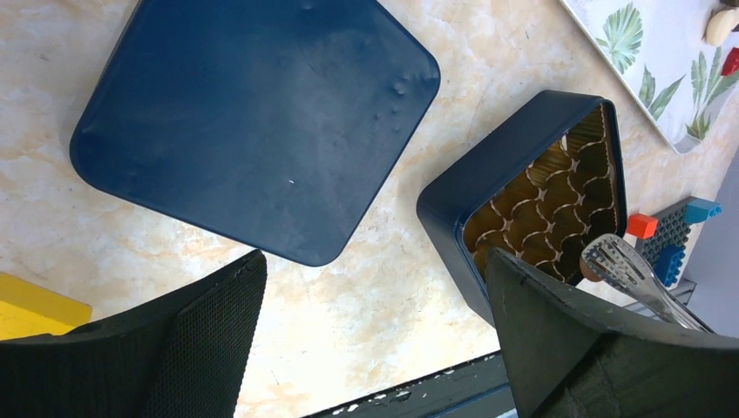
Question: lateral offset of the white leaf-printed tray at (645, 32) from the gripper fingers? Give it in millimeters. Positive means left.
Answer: -277

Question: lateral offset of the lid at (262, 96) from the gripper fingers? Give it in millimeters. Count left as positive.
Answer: 71

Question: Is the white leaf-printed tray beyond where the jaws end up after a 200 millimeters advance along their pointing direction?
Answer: yep

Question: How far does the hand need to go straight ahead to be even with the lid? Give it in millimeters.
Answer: 123

